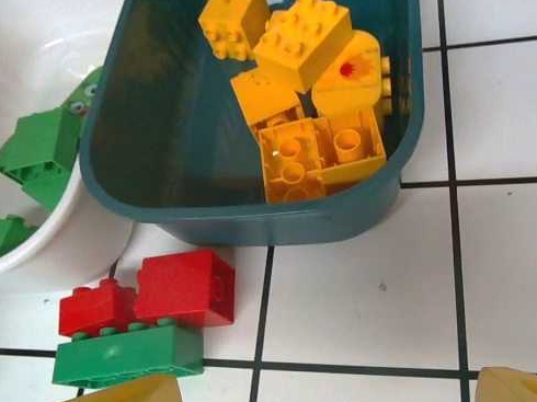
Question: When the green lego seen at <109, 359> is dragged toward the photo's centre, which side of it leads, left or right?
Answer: right

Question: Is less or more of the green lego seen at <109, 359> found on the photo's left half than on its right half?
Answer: more

